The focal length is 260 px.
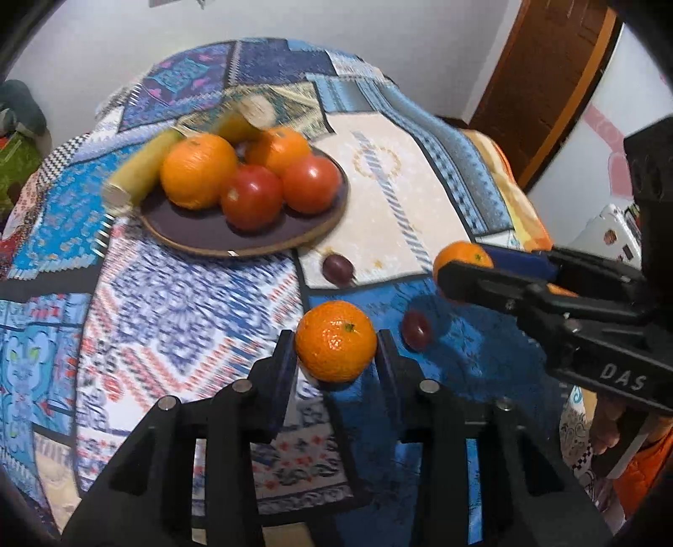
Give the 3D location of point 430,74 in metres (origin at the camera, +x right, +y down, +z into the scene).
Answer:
(0.666, -1.406, 1.362)

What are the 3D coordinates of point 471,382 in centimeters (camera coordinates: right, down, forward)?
(9.4, 7.8, 15.2)

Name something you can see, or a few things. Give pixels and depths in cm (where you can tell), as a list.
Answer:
- brown door (547, 84)
- small mandarin (335, 340): 10.3 cm
- plate (210, 230): 18.1 cm

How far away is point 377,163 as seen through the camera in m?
0.273

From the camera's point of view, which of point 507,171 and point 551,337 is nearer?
point 551,337

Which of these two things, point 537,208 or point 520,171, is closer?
point 537,208

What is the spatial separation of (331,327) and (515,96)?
7.290 feet

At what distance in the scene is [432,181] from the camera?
0.852ft

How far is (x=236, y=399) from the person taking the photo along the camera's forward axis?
2.71 inches

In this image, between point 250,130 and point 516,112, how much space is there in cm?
211.8

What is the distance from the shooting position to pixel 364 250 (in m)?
0.205

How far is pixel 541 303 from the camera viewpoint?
7.4cm

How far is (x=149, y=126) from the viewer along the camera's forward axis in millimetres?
292

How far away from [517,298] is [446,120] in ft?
7.610

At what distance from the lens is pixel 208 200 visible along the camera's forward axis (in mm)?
179

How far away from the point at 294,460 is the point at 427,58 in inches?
79.19

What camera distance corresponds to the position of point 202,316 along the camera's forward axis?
142 millimetres

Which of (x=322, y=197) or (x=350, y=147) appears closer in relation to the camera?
(x=322, y=197)
